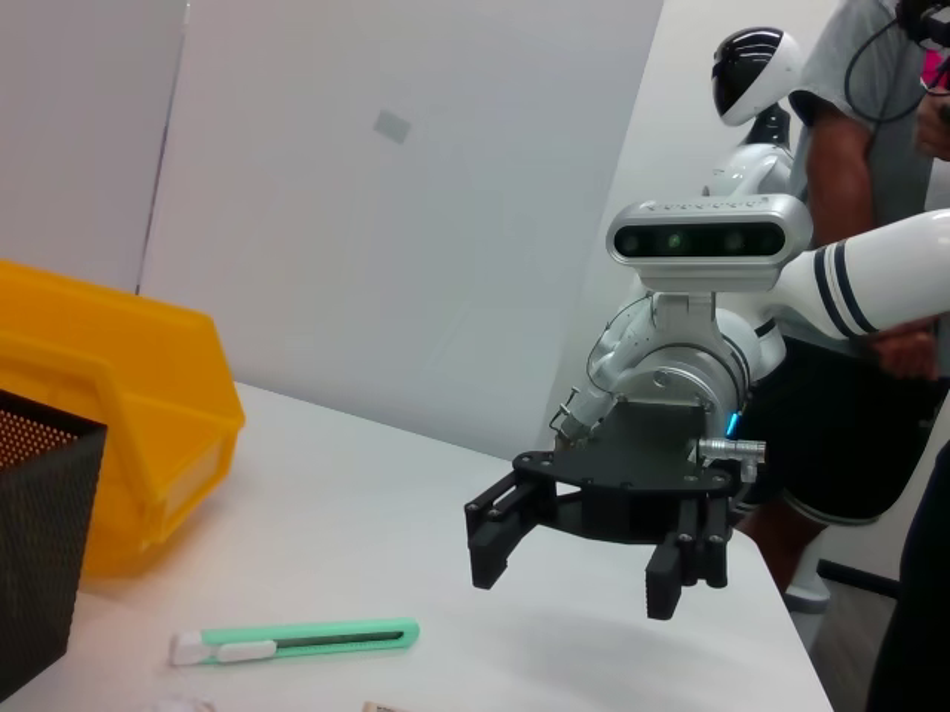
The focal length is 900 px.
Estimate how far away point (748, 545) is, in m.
0.775
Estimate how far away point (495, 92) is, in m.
0.799
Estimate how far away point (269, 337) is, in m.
0.854
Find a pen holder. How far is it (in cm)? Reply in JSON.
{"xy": [48, 505], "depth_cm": 35.4}
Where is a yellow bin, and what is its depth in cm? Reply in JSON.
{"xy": [129, 362], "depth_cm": 56.0}
